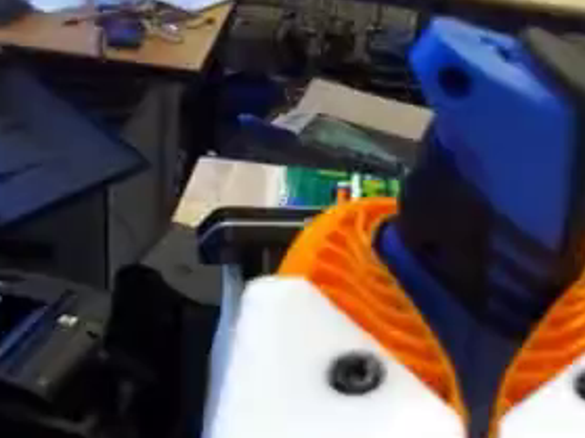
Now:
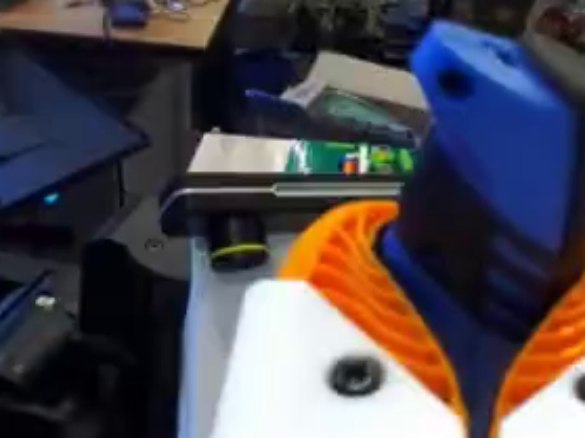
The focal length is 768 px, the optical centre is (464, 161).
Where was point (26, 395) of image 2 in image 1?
[49, 409]
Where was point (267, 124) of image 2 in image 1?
[258, 150]
